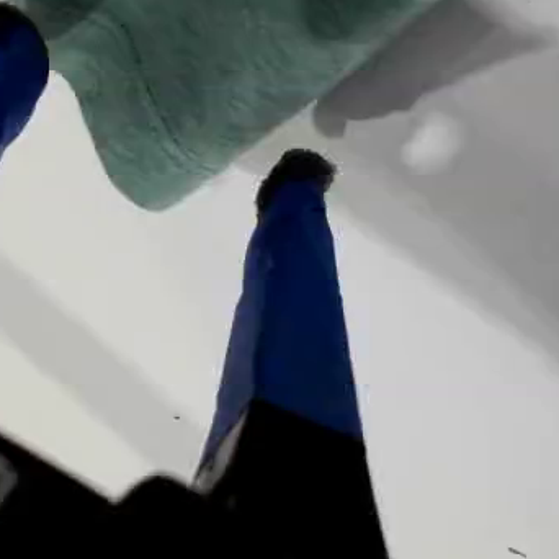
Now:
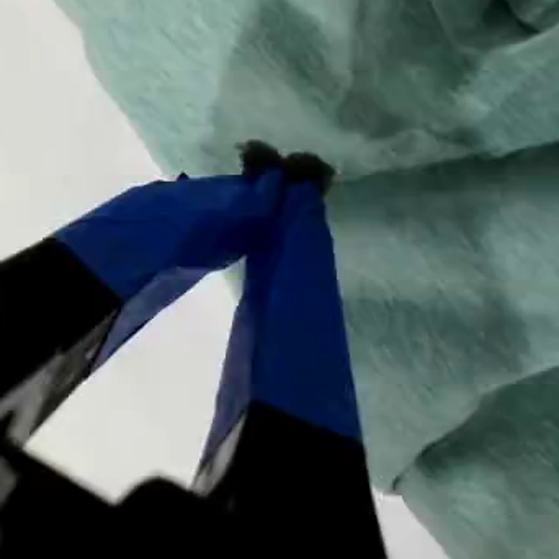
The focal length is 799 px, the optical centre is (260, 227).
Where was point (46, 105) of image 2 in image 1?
out of view
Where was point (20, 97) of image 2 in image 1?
out of view
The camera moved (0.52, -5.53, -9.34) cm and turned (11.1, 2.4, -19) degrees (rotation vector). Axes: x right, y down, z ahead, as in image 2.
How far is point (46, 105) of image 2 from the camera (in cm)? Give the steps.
In image 1: out of view, so can't triangulate
Depth ≈ 23.7 cm
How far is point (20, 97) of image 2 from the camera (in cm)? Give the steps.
In image 1: out of view, so can't triangulate
Depth ≈ 24.2 cm
